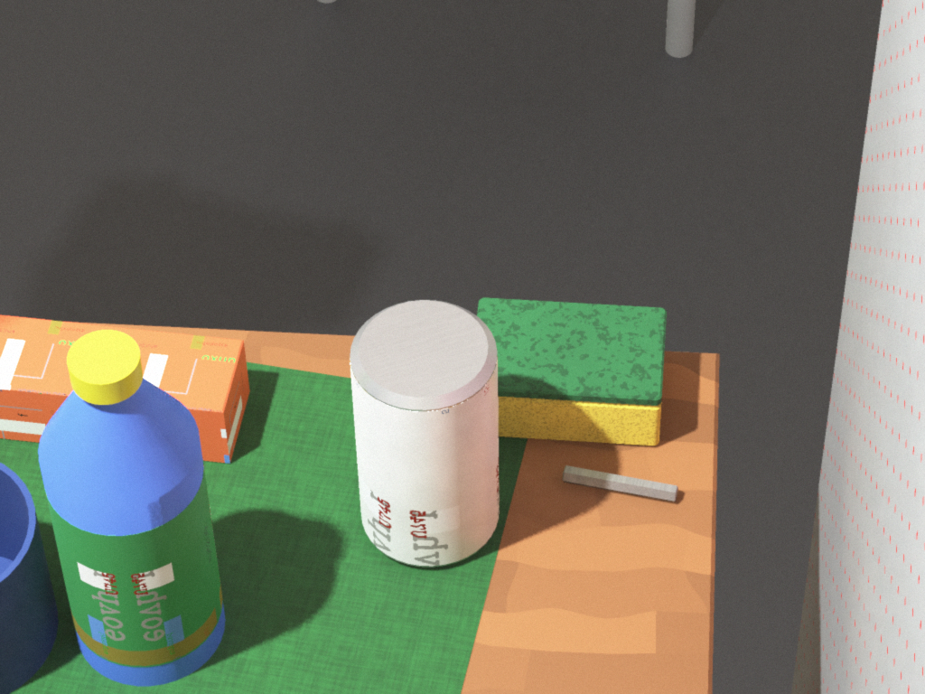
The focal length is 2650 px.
Operator: What's the z-distance of the can near [426, 431] from the camera?
Robot: 1177 millimetres.
Operator: How far is the bottle near [131, 519] from the sponge near [577, 370]?
Robot: Somewhere around 264 millimetres.
Operator: Depth reading at the spot at [242, 82]?
Robot: Maybe 2733 millimetres.
Operator: Need depth of the spot at [146, 543] from the camera.
Robot: Roughly 1138 millimetres from the viewpoint.
Operator: What's the range from the camera to the sponge near [577, 370]?
Robot: Roughly 1288 millimetres.
Operator: How far is the spot at [431, 164] from me, looking through this camera?
Robot: I'd estimate 2648 millimetres.
